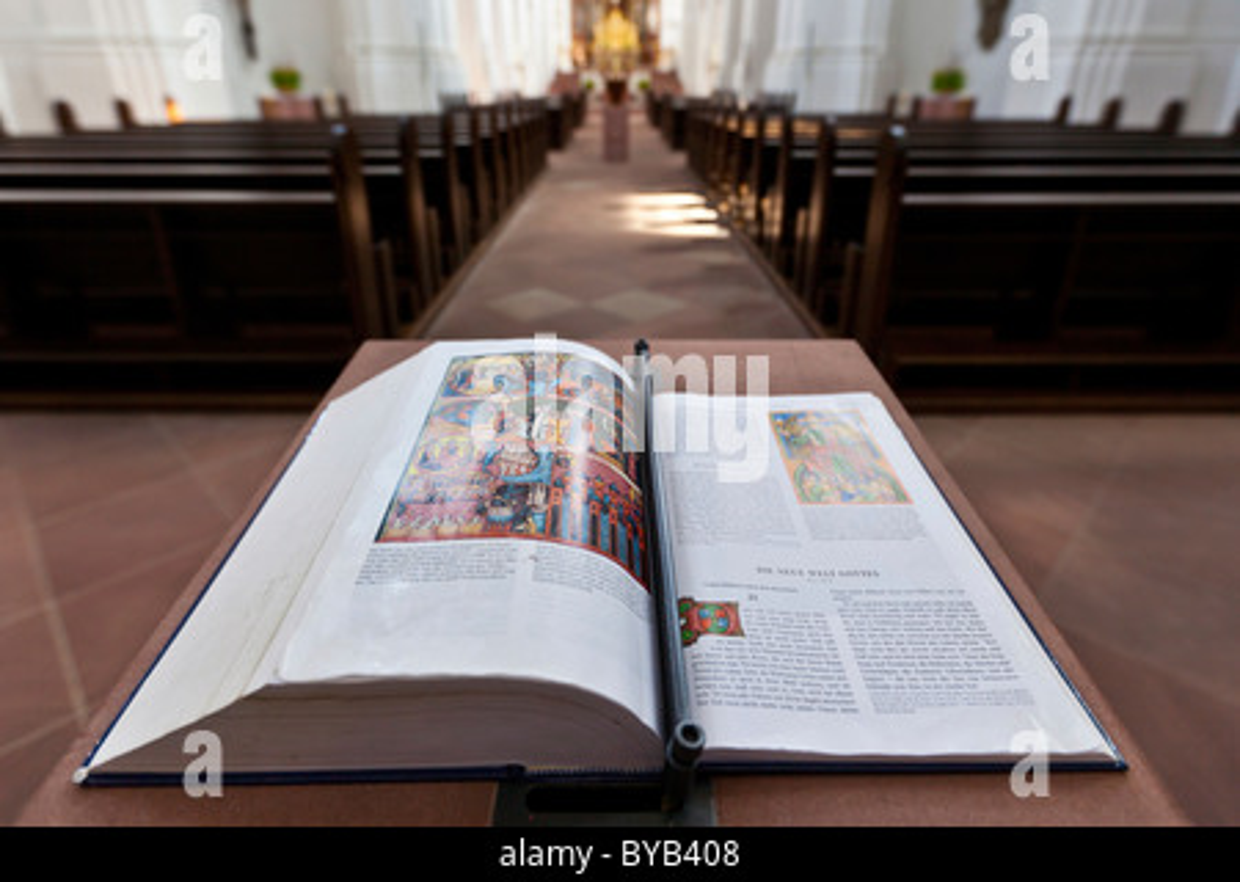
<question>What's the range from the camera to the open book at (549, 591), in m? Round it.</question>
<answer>The depth is 0.39m.</answer>
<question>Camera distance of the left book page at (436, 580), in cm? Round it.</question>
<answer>39cm.</answer>
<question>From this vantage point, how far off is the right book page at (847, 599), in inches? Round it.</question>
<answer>About 17in from the camera.</answer>
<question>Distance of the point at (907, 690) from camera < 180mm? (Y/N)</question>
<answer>N</answer>
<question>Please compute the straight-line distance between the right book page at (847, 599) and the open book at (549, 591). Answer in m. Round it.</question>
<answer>Best guess: 0.17m.</answer>
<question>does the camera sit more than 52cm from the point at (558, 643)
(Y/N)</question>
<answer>N</answer>
